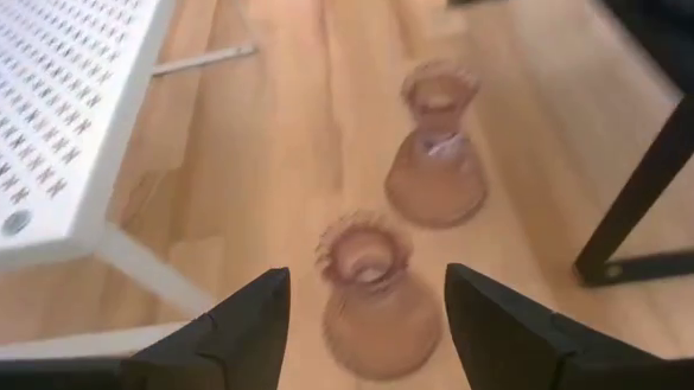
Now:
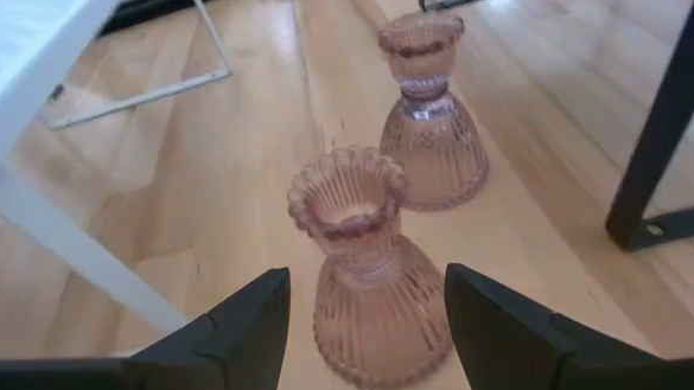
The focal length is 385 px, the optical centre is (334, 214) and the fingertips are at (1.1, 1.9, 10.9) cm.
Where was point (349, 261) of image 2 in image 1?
[357, 298]
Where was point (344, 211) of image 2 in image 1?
[356, 256]
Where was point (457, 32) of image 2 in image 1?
[473, 92]
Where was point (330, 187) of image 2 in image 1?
[348, 241]
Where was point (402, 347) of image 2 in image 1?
[396, 352]
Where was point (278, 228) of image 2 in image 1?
[296, 225]
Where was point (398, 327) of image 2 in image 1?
[395, 332]
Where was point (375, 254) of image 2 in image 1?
[379, 290]
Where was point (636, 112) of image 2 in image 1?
[629, 153]
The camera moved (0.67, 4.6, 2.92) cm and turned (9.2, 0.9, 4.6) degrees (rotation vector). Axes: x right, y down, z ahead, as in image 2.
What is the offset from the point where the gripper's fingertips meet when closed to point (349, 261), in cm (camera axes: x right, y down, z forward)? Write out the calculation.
Match in image 1: (357, 298)
Lens distortion: small
Without the rotation = (357, 298) rotated by (-9.2, -0.9, -4.6) degrees = (361, 364)
Disparity in y = 364 - 261 = 103 px
Pixels from centre = 364 - 214 = 150 px
Depth = (focal length * move down - pixels from centre * move ahead) / disparity = (385 * 4.6 - 150 * 2.92) / 103 = (1771 - 438) / 103 = 1333 / 103 = 12.9 cm
Right of the camera = (x - centre x) * depth / focal length = (349 - 334) * 12.9 / 385 = 0.5 cm
Down from the camera = (y - centre y) * depth / focal length = (261 - 214) * 12.9 / 385 = 1.6 cm
Offset = (right, down, depth) - fingertips = (0.5, 1.6, 12.9) - (1.1, 1.9, 10.9) = (-0.6, -0.3, 2.0) cm
Between the fingers? no
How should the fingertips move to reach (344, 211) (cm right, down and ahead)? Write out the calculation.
Match in image 1: (356, 256)
Lens distortion: small
Without the rotation = (356, 256) rotated by (-9.2, -0.9, -4.6) degrees = (356, 318)
Disparity in y = 318 - 211 = 107 px
Pixels from centre = 318 - 214 = 104 px
Depth = (focal length * move down - pixels from centre * move ahead) / disparity = (385 * 4.6 - 104 * 2.92) / 107 = (1771 - 303.68) / 107 = 1467.32 / 107 = 13.7 cm
Right of the camera = (x - centre x) * depth / focal length = (344 - 334) * 13.7 / 385 = 0.4 cm
Down from the camera = (y - centre y) * depth / focal length = (211 - 214) * 13.7 / 385 = -0.1 cm
Offset = (right, down, depth) - fingertips = (0.4, -0.1, 13.7) - (1.1, 1.9, 10.9) = (-0.7, -2.0, 2.8) cm
Between the fingers? no
